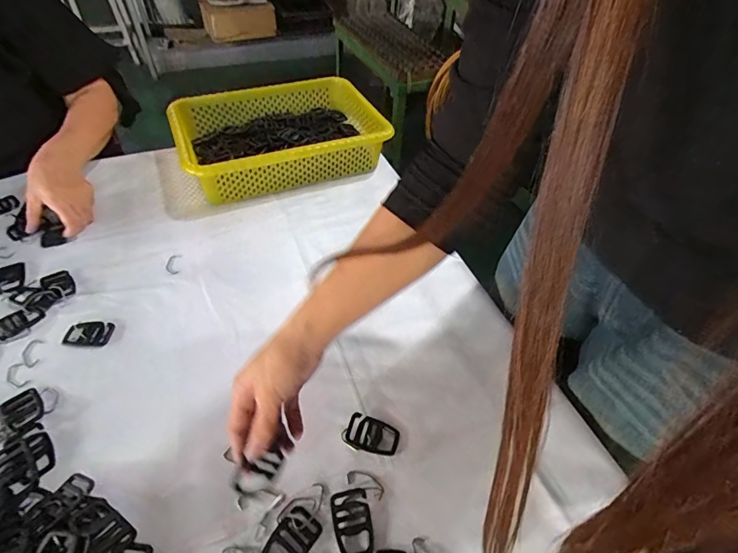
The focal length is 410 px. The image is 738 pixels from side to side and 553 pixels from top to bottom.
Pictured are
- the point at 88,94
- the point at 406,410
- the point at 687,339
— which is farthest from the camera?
the point at 88,94

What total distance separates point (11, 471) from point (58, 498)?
6.0 centimetres

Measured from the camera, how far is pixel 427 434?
44.3 cm

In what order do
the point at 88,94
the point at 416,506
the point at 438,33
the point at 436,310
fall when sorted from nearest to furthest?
the point at 416,506, the point at 436,310, the point at 88,94, the point at 438,33

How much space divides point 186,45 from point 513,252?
103.26 inches

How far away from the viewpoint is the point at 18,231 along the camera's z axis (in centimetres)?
61.0

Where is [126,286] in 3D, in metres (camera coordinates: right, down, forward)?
(-0.330, 0.013, 0.556)

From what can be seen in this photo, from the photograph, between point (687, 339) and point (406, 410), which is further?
point (406, 410)

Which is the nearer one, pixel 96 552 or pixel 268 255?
pixel 96 552

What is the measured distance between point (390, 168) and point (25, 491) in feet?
2.329

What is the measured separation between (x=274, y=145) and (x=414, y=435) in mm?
566

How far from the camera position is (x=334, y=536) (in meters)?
0.375

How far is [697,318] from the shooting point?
1.121 feet

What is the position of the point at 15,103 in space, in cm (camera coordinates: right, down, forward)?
(-59.0, -29.0, 68.2)

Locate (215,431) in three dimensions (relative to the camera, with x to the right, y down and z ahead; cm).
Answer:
(-16.4, 16.6, 43.6)

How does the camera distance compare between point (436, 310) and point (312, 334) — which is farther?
point (436, 310)

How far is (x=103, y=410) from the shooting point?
443 millimetres

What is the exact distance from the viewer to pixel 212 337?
0.520 metres

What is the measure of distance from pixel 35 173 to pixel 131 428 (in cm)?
41.3

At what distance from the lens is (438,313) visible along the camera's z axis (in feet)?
1.821

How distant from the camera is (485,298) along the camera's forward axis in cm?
57.3

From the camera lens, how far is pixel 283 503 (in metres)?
0.391

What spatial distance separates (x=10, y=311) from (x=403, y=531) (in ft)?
1.766
